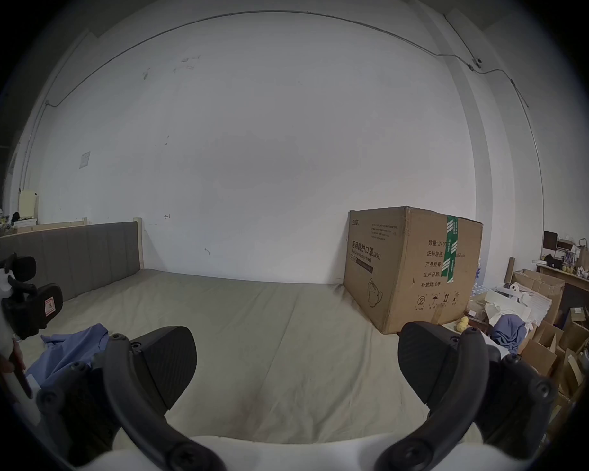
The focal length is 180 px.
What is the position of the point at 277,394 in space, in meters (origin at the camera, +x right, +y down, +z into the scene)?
(-0.040, 0.379, 0.327)

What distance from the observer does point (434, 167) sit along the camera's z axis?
3.818ft

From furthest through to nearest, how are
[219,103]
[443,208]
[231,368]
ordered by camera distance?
1. [443,208]
2. [219,103]
3. [231,368]

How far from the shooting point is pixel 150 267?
111.3 centimetres

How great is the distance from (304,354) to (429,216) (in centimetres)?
65.1

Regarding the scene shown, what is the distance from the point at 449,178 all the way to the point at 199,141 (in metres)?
2.03

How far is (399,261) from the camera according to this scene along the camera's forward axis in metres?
0.58

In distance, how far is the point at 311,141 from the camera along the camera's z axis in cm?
110.9

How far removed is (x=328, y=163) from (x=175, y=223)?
1.12 m

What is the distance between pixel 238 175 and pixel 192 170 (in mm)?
345

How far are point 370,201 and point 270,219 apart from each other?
0.69 meters

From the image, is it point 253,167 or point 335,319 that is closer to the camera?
point 335,319

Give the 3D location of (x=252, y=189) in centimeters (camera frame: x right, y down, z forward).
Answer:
(-27.0, -29.3, 112.2)

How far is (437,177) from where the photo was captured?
3.853ft

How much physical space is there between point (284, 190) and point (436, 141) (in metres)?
1.41

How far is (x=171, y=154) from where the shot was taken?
1054mm

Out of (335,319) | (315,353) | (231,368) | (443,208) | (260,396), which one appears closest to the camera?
(260,396)

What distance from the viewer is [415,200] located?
1.19m

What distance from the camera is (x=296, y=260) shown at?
1183 mm

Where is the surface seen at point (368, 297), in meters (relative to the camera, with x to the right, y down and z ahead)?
(0.350, 0.292, 0.788)

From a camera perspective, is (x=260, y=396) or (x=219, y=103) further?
(x=219, y=103)

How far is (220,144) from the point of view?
42.35 inches
